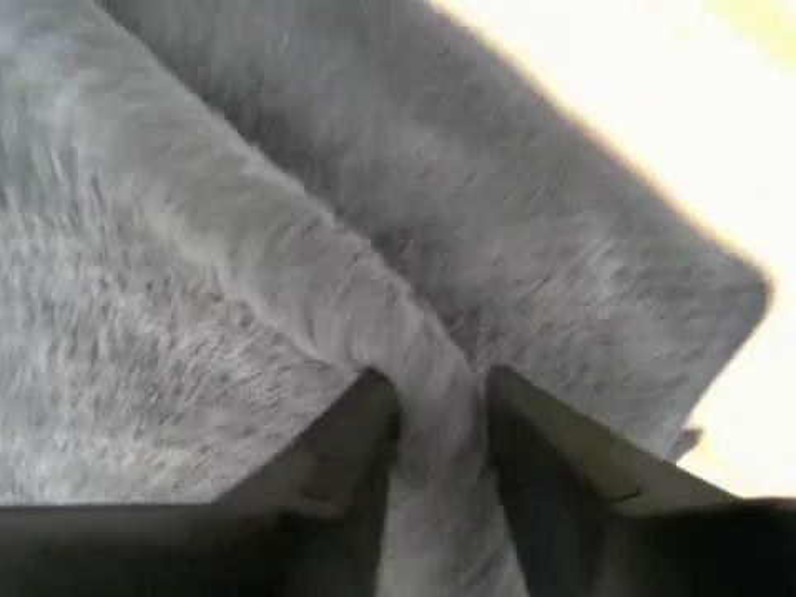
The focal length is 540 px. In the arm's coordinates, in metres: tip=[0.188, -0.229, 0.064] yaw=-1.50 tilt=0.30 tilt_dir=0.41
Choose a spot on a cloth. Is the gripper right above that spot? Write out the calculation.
Cloth: at (210, 240)
Going straight down, the gripper lands at: (446, 392)
Error right in the picture ~ -0.049 m
Error up in the picture ~ 0.031 m
Picture right, in the arm's axes = (cos(yaw), sin(yaw)) = (cos(-1.50), sin(-1.50)) = (0.071, -0.997)
Picture up, in the arm's axes = (-sin(yaw), cos(yaw)) = (0.997, 0.071)
Move = error right * picture right + error up * picture up = -0.049 * (0.071, -0.997) + 0.031 * (0.997, 0.071) = (0.027, 0.051) m
Goal = tip + move = (0.188, -0.229) + (0.027, 0.051) = (0.215, -0.178) m
Length of the move = sqrt(0.027**2 + 0.051**2) = 0.058 m
Lined up (within 0.02 m)? 0.058 >= 0.02, so no
